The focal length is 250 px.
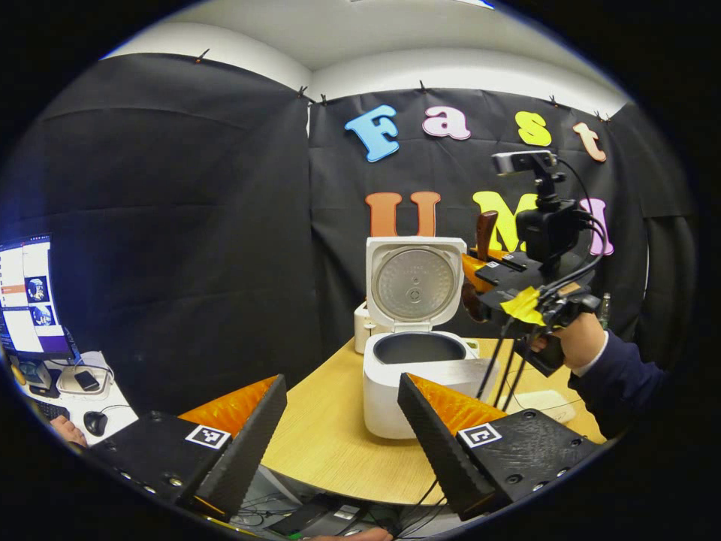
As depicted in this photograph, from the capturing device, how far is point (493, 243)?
0.85m

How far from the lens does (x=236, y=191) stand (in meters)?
0.71

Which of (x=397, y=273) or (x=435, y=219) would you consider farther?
(x=435, y=219)

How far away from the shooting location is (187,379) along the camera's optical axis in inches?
22.03

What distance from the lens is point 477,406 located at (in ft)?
0.30

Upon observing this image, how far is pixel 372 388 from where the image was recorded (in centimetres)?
30.8

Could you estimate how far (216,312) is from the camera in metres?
0.68

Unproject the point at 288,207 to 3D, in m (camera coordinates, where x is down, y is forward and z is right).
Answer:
(-0.289, 0.909, -0.291)

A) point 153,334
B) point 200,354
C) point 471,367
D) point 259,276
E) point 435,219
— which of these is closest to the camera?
point 471,367

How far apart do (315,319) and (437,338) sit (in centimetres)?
65.6

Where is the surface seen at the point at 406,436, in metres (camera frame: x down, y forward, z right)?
(0.318, 0.308, 0.083)

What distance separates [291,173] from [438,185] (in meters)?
0.62

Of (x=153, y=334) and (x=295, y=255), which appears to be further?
(x=295, y=255)

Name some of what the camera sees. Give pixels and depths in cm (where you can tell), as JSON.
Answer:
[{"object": "flat white box", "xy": [545, 401]}, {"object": "mouse", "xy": [96, 422]}, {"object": "small white container", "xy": [362, 327], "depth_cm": 70.5}, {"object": "monitor", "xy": [23, 293]}, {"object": "wooden table", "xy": [327, 443], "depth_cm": 31.4}, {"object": "white rice cooker", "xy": [423, 370], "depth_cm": 31.8}]

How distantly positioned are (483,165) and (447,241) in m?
0.66

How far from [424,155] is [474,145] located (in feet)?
0.79

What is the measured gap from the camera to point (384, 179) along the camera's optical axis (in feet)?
3.19

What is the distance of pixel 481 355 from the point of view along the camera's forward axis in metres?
0.64
